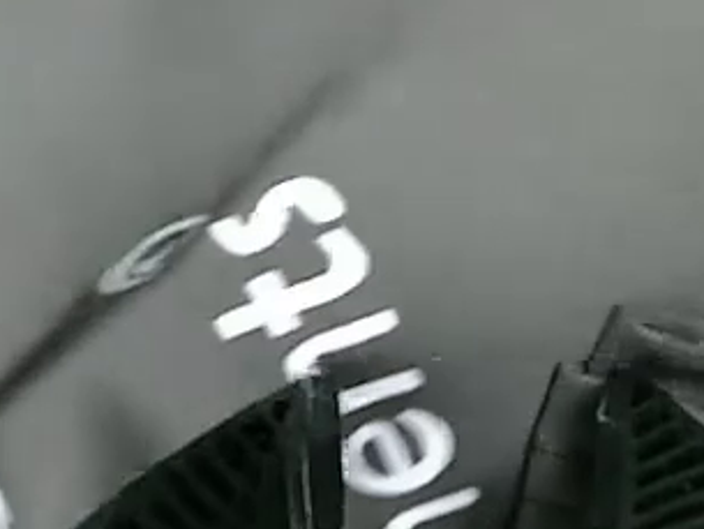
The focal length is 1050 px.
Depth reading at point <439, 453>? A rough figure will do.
134 mm.
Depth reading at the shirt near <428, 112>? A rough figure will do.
125 mm.
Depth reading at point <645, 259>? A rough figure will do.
128 mm.
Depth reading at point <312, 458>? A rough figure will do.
120 mm.
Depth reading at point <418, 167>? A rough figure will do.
127 mm.
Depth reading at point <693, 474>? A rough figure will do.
104 mm.
